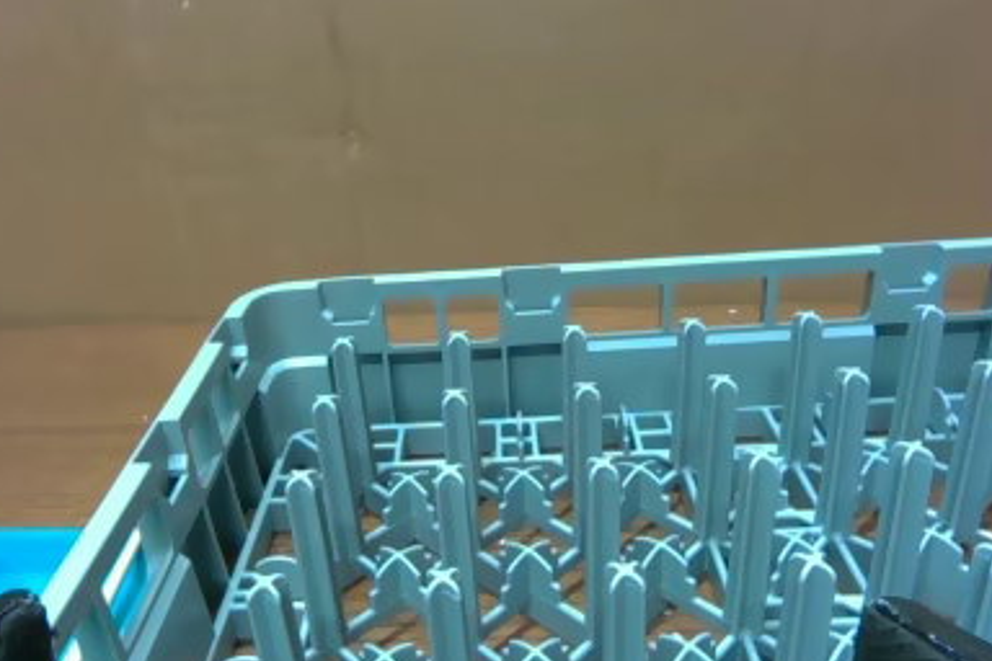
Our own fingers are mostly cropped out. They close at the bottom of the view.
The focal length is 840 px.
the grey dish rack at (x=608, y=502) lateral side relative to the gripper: Right.
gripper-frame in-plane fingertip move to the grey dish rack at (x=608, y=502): Right: 5.3cm, then down: 9.9cm.
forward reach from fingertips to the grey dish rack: 16.3cm.
